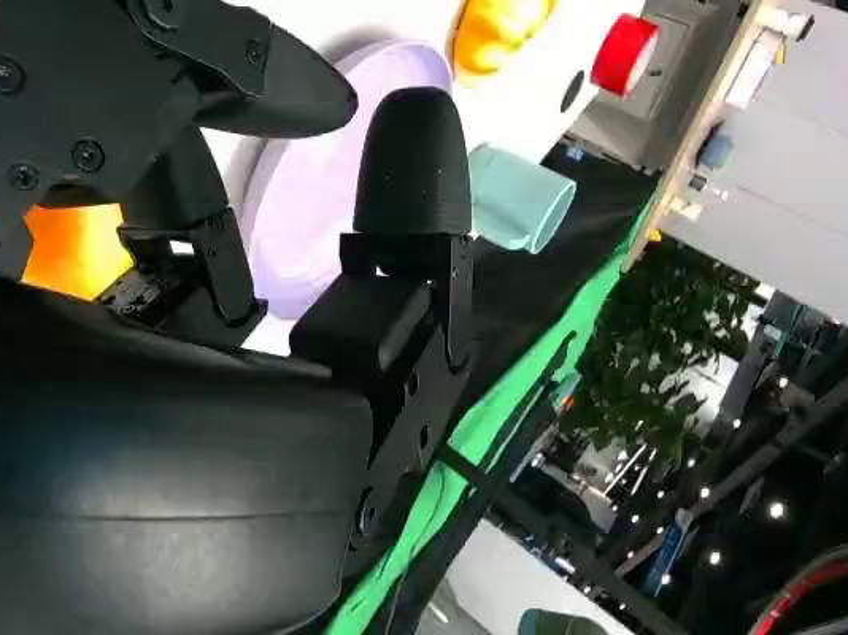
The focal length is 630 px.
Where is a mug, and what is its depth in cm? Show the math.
Position in the image: (521, 202)
Endpoints: (493, 241), (527, 163)
Apparent size = sqrt((527 - 493)^2 + (241 - 163)^2) = 85 px
Physical size: about 8.0 cm
Depth = focal length * physical size / apparent size = 630 * 8.0 / 85 = 59.3 cm
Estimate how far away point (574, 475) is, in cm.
390.1
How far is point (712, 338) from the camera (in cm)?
352.0
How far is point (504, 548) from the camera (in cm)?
185.0
